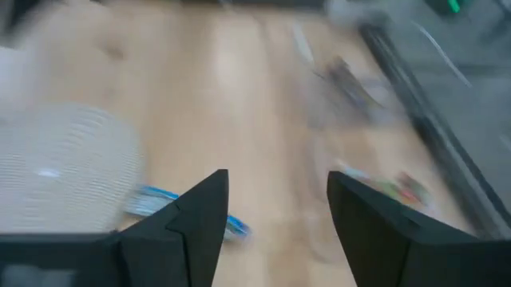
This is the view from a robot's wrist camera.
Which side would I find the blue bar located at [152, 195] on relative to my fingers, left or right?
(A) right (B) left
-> B
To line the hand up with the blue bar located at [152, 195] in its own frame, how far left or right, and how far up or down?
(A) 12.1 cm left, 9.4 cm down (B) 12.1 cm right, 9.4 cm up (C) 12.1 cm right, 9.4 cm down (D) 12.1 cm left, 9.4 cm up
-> A
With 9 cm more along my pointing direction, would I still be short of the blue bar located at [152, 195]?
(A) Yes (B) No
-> A
